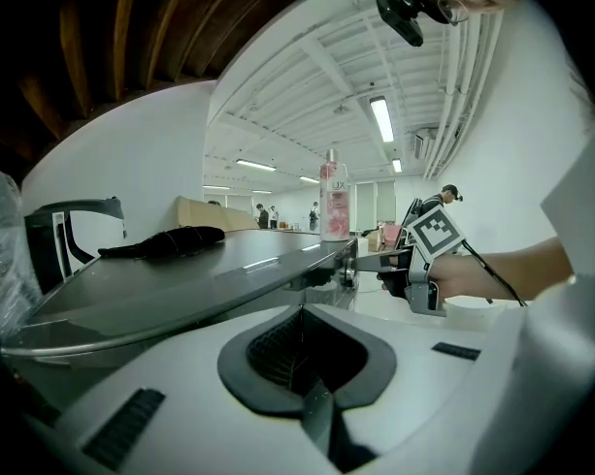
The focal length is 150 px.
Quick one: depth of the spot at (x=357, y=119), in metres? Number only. 1.983
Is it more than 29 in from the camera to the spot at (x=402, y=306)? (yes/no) Yes
